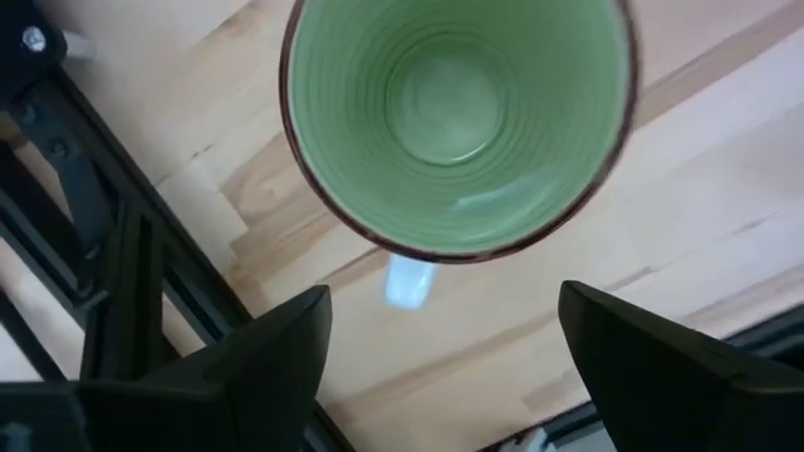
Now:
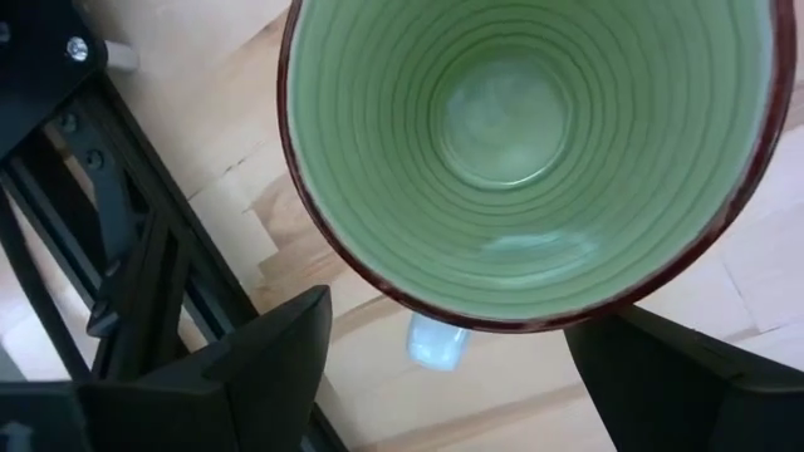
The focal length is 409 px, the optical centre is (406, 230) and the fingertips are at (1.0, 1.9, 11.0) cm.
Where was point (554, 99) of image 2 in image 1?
[490, 88]
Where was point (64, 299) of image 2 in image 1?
[20, 292]
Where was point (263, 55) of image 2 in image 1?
[227, 48]
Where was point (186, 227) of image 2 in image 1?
[157, 212]
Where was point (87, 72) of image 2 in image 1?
[45, 62]
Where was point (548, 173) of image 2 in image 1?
[487, 149]
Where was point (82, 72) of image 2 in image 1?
[40, 62]
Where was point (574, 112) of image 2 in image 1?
[506, 98]
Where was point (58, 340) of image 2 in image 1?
[18, 336]
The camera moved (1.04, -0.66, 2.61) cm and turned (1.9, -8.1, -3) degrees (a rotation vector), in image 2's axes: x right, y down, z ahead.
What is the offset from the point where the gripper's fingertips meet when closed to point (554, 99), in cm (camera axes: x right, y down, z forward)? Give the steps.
In image 1: (490, 88)
Lens distortion: small
Without the rotation = (490, 88) rotated by (-1.9, 8.1, 3) degrees = (559, 104)
Parallax in x = 559 − 554 = 5 px, too small to triangulate
Estimated depth ≈ 13.9 cm
Right of the camera = (x − centre x) × depth / focal length = (554 − 406) × 13.9 / 409 = 5.0 cm
Down from the camera = (y − centre y) × depth / focal length = (99 − 230) × 13.9 / 409 = -4.5 cm
From the fingertips = (right, down, depth) − fingertips = (5.0, -4.5, 13.9) − (1.0, 1.9, 11.0) = (4.0, -6.4, 2.9) cm
Is that point where the fingertips would close? no
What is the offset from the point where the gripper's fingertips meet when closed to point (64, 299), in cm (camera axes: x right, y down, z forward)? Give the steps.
In image 1: (20, 292)
Lens distortion: small
Without the rotation = (20, 292) rotated by (-1.9, 8.1, 3) degrees = (113, 282)
Parallax in x = 113 − 64 = 49 px
Pixels from centre = 113 − 406 = -293 px
Depth = (focal length × move right − pixels from centre × move ahead) / parallax = (409 × 1.04 − (-293) × 2.61) / 49 = (425.36 − (-764.73)) / 49 = 1190.09 / 49 = 24.3 cm
Right of the camera ≈ -20.6 cm
Down from the camera ≈ 4.2 cm
From the fingertips = (right, down, depth) − fingertips = (-20.6, 4.2, 24.3) − (1.0, 1.9, 11.0) = (-21.6, 2.3, 13.3) cm
Is that point where the fingertips would close? no
